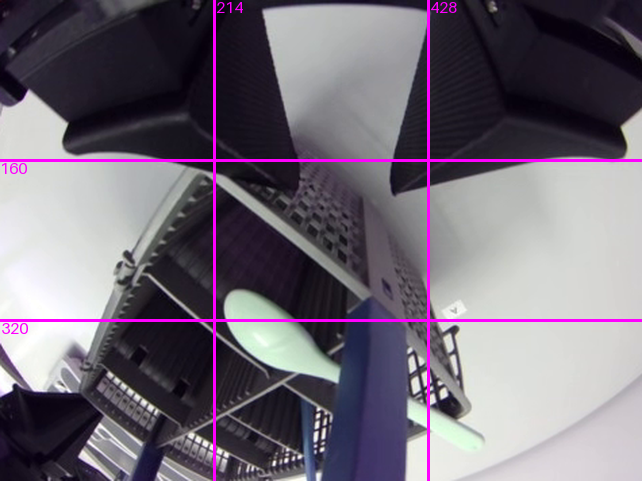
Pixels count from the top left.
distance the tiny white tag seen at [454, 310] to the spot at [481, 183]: 10.4 centimetres.
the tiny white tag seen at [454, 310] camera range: 22.7 centimetres.
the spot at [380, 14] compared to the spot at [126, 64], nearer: The spot at [126, 64].
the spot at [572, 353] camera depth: 23.6 centimetres.
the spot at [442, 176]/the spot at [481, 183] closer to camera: The spot at [442, 176].
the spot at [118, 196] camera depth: 21.8 centimetres.
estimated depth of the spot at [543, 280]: 20.6 centimetres.
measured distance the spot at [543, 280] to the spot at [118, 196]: 36.6 centimetres.
